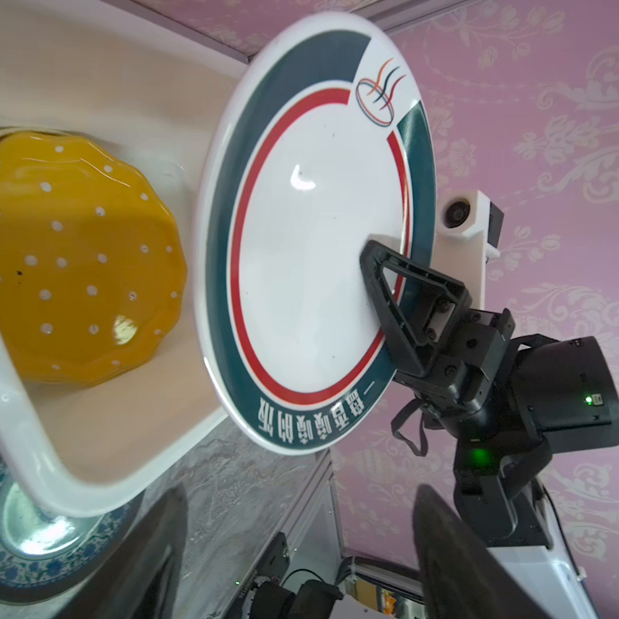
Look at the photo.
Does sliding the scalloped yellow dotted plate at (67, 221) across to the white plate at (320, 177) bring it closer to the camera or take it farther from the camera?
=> Closer
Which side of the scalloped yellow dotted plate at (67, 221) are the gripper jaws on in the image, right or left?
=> Right
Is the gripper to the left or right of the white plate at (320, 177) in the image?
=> Left
